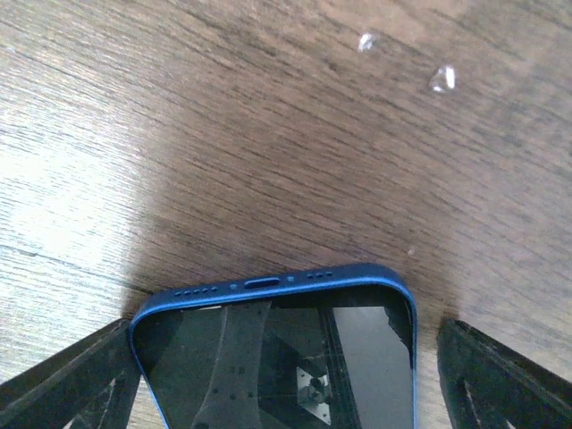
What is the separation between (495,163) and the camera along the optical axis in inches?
2.92

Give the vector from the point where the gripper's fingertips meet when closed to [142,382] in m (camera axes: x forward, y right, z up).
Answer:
(0.008, -0.044, -0.016)

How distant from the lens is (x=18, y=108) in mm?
70

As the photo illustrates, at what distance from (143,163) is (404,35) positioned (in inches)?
2.27

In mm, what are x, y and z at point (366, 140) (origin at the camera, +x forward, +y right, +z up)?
(72, 17, 15)

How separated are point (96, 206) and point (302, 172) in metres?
0.047

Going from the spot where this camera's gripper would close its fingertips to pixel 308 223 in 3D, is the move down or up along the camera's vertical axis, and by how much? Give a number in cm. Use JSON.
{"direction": "up", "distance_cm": 3.2}

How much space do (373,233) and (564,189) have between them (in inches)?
1.69

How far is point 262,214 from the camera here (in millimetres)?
79

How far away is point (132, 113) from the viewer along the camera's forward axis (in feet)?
0.229

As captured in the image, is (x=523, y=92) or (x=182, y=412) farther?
(x=182, y=412)

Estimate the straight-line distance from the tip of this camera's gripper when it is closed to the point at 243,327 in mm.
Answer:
18

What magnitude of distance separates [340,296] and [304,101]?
0.143 feet

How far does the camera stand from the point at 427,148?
0.073m

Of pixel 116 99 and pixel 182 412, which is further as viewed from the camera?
pixel 182 412

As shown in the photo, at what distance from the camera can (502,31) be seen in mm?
63

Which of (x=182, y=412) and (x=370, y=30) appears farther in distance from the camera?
(x=182, y=412)

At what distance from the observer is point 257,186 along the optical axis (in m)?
0.077

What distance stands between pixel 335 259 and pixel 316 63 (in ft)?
0.145

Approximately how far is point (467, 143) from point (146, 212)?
0.072 metres

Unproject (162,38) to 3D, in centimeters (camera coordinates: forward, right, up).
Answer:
(6.4, -2.3, 3.3)

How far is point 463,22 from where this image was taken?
2.48 inches

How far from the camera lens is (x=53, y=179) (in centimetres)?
7.6

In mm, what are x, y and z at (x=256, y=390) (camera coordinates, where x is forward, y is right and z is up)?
(90, -7, -45)

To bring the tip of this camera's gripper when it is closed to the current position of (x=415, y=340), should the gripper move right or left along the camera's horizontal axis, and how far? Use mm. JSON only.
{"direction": "right", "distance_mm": 31}
